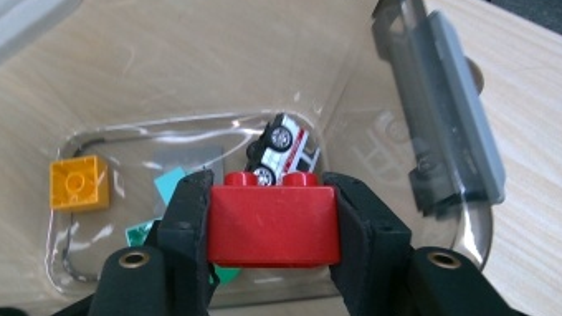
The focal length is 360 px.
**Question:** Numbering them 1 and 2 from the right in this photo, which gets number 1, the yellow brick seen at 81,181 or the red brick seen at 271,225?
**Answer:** the red brick

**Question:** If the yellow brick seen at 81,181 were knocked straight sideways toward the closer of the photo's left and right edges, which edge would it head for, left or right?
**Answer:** left

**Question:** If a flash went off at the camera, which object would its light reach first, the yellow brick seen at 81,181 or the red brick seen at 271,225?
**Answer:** the red brick

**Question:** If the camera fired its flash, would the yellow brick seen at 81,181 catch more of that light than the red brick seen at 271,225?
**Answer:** no

